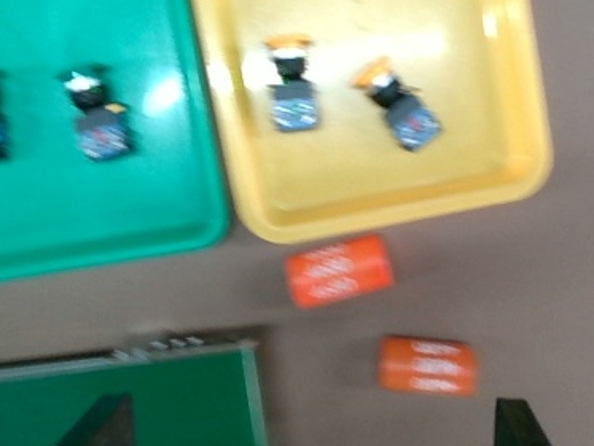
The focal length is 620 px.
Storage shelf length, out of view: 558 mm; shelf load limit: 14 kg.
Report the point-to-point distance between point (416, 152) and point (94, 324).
0.325 m

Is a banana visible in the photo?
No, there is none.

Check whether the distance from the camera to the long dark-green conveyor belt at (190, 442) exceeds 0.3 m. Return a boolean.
true

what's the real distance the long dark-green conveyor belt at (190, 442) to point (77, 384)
0.100 m

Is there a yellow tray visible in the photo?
Yes, a yellow tray is visible.

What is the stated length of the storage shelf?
The stated length of the storage shelf is 558 mm.

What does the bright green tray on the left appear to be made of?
Glossy plastic

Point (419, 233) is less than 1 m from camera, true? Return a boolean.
true

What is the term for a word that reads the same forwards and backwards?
Such a word is called a palindrome.

